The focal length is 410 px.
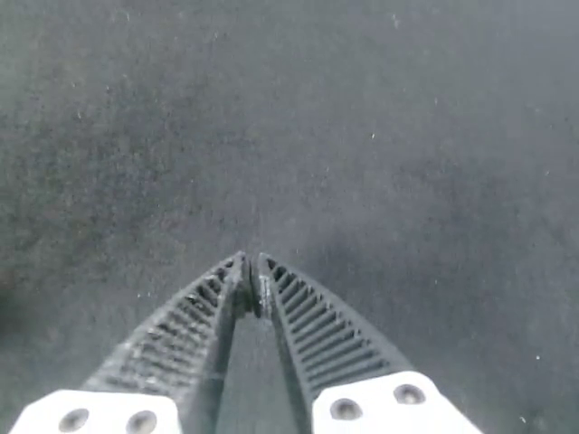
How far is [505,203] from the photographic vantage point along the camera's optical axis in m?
0.22

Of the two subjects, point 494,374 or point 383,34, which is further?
point 383,34

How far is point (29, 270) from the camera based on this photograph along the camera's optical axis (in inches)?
6.94

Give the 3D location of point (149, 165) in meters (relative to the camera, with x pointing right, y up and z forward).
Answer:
(-0.066, 0.022, 0.200)

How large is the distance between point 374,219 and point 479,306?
0.206ft

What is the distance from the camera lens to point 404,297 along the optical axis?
19.2cm

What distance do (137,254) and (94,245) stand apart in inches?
0.75

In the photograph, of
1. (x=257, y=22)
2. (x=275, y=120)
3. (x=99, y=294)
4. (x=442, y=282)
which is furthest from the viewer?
(x=257, y=22)

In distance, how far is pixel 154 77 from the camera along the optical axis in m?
0.22

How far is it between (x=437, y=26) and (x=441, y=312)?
0.18 metres

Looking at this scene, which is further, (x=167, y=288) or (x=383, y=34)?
(x=383, y=34)

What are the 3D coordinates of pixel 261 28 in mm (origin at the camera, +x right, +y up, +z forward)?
(-13, 107, 240)

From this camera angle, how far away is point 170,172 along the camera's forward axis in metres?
0.20

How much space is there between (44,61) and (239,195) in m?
0.12

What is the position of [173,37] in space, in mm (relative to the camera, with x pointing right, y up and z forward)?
(-62, 97, 230)

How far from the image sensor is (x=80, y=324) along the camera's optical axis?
0.17 meters

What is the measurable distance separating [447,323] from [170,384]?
146mm

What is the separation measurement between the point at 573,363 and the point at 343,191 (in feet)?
0.44

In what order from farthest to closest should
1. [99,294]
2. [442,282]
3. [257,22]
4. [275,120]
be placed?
[257,22], [275,120], [442,282], [99,294]

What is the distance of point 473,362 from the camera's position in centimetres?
18.5

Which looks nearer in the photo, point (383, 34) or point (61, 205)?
point (61, 205)

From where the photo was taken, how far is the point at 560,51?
0.868 ft

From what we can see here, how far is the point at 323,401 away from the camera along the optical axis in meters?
0.07
